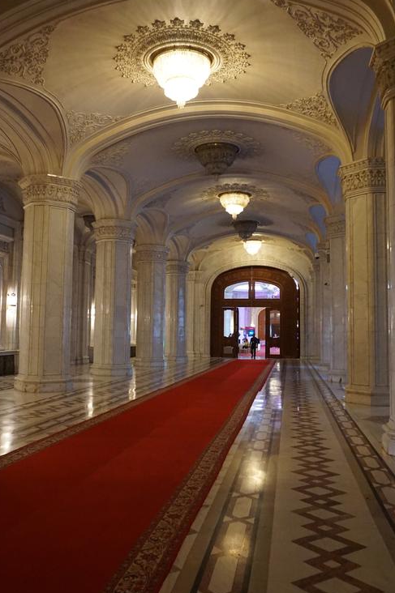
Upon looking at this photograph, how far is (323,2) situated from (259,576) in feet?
17.1

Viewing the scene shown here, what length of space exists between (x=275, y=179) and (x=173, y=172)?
2.27m

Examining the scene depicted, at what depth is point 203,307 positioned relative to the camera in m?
23.6

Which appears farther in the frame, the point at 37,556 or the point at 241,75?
the point at 241,75

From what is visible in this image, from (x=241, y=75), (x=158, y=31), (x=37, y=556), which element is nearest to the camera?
(x=37, y=556)

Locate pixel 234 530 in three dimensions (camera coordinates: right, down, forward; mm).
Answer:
(200, 1264, 2860)

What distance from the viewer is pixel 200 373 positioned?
44.6ft

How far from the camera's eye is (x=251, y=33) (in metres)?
6.24

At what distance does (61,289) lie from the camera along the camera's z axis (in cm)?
889

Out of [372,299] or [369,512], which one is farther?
[372,299]

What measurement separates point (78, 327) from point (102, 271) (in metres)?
4.73

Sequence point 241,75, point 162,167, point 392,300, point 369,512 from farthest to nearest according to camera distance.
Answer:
point 162,167 → point 241,75 → point 392,300 → point 369,512

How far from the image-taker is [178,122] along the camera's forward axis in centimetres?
890

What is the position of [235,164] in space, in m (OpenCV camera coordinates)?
(0.81, -2.86, 11.37)

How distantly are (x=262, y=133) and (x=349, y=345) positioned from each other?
4166mm

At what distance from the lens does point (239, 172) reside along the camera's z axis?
11820 millimetres

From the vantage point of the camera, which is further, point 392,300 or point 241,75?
point 241,75

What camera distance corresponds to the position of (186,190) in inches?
527

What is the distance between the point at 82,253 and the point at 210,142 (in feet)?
26.3

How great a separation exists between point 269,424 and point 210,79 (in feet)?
15.9

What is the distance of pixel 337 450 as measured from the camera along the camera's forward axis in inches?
192

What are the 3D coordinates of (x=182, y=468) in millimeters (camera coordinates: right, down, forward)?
(-114, 1315, 4019)

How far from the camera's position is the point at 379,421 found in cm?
641
